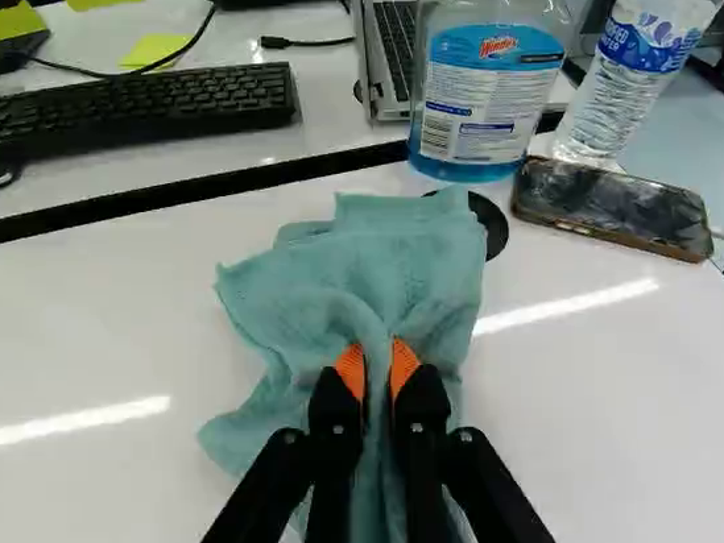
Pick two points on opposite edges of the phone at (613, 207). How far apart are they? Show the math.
Actual span ≈ 17.1 cm
Opposite edges: (513, 182), (713, 232)
Span in the image = √((713 − 513)² + (232 − 182)²) = 206 px
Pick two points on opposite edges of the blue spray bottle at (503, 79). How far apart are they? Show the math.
Actual span ≈ 10.5 cm
Opposite edges: (414, 74), (554, 82)
Span in the image = √((554 − 414)² + (82 − 74)²) = 140 px
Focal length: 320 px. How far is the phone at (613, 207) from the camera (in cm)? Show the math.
Depth = focal length × actual span / span in the image = 320 × 17.1 / 206 = 26.6 cm
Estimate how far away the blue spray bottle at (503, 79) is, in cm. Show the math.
Depth = focal length × actual span / span in the image = 320 × 10.5 / 140 = 24.0 cm
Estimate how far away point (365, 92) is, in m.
0.31
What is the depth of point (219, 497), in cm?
17.8
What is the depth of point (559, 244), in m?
0.27
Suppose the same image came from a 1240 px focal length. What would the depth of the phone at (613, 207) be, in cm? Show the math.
Depth = focal length × actual span / span in the image = 1240 × 17.1 / 206 = 102.9 cm
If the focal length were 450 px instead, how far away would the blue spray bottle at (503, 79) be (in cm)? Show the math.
Depth = focal length × actual span / span in the image = 450 × 10.5 / 140 = 33.8 cm
